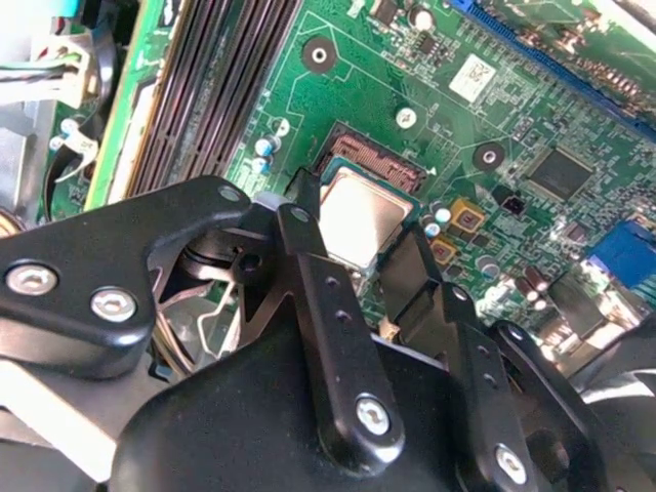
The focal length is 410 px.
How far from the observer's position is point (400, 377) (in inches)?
3.25

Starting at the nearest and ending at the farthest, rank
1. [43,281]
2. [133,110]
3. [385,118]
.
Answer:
[43,281] < [133,110] < [385,118]

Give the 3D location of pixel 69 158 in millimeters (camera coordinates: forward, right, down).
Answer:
(155, -99, -33)

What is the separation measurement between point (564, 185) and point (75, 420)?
174mm

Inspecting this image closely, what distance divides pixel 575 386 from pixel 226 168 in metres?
0.16

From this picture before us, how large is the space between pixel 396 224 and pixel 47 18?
0.15m

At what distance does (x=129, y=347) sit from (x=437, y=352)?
0.237 feet

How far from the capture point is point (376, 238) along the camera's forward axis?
155 mm

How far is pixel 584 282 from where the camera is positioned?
183 millimetres

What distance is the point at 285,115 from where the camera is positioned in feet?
0.50

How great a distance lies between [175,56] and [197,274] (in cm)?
8.2

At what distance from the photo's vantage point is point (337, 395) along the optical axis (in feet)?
0.21

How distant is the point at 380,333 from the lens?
202mm

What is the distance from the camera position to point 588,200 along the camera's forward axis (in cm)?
16.7

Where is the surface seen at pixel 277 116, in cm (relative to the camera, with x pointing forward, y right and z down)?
(15.4, -1.9, -4.8)

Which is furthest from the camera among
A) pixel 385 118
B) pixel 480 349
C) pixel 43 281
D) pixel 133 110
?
pixel 385 118

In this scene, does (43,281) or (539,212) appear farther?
(539,212)

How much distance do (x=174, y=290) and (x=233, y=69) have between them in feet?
0.28

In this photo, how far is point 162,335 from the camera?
201mm

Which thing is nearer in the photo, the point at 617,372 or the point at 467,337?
the point at 467,337

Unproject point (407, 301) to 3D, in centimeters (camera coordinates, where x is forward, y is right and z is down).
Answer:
(13.0, 2.6, 1.9)

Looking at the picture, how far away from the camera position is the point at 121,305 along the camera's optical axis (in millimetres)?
65

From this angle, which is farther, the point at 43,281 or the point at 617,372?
the point at 617,372
